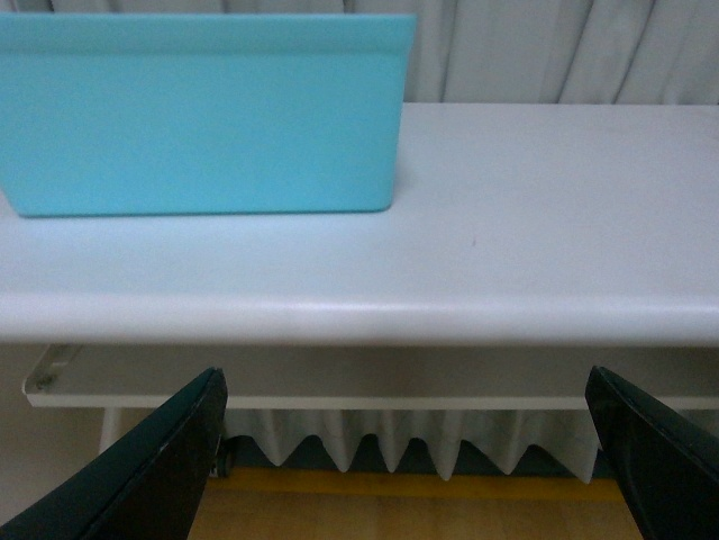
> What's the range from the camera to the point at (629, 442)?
Roughly 0.085 m from the viewpoint.
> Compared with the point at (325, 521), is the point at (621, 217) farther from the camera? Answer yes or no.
No
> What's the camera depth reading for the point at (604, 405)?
The point at (604, 405) sits about 0.092 m away.
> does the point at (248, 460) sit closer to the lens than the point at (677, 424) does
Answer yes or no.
No
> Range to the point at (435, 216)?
It's about 0.317 m away.
